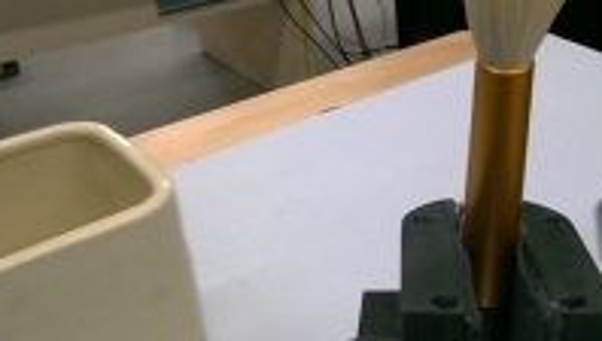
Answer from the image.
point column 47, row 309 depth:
22.4 centimetres
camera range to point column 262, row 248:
38.6 centimetres
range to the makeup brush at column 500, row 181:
8.9 centimetres
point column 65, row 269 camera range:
22.2 centimetres
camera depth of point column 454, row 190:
42.3 centimetres
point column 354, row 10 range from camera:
198.7 centimetres
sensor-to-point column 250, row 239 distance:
39.4 centimetres
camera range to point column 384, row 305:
8.9 centimetres
